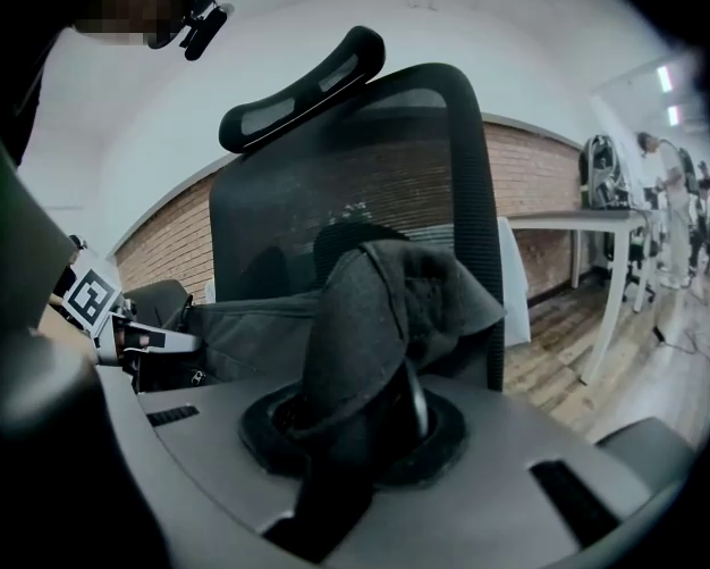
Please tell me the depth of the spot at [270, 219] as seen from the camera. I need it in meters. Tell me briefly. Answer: The distance between the lens and the spot at [270, 219] is 0.230 meters.
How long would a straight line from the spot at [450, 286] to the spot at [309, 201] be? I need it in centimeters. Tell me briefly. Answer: The Euclidean distance from the spot at [450, 286] to the spot at [309, 201] measures 19.5 centimeters.
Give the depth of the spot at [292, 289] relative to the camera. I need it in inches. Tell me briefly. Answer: The estimated depth of the spot at [292, 289] from the camera is 8.5 inches.
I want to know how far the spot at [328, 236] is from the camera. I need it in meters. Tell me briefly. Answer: The estimated depth of the spot at [328, 236] from the camera is 0.197 meters.
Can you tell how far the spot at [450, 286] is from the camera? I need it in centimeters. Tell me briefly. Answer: Measured from the camera, the spot at [450, 286] is 10.3 centimeters away.
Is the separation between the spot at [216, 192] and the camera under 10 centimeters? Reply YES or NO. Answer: NO.
